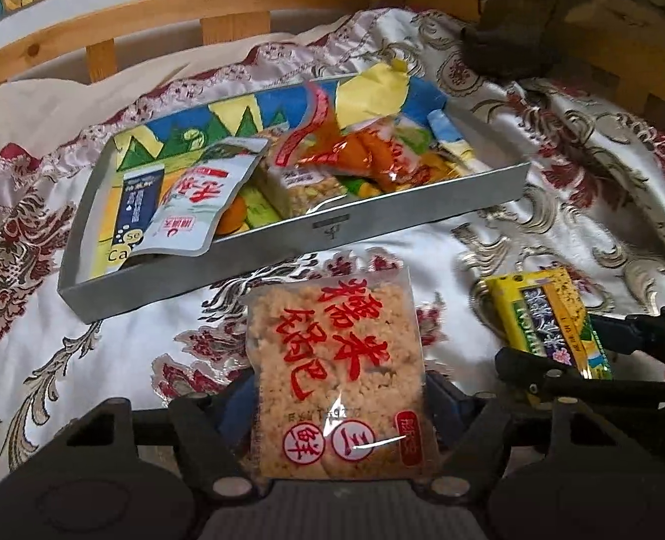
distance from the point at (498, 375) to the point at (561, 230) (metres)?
They're about 0.162 metres apart.
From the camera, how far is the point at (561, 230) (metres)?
0.267 metres from the camera.
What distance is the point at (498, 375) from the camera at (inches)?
Around 7.1 inches.
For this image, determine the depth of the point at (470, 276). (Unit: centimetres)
Approximately 22.2 centimetres.
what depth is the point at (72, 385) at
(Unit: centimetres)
Maybe 16.7 centimetres.
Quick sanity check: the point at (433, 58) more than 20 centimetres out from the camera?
yes
